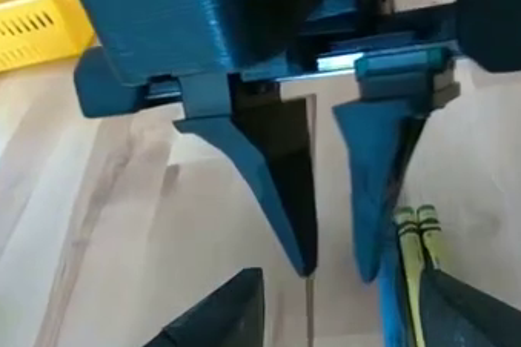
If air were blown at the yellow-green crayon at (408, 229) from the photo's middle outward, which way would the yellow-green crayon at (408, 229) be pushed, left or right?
right
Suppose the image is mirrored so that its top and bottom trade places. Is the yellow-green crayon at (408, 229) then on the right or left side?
right
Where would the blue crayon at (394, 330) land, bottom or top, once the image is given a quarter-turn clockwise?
bottom
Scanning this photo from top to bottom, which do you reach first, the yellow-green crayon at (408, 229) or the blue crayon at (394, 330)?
the yellow-green crayon
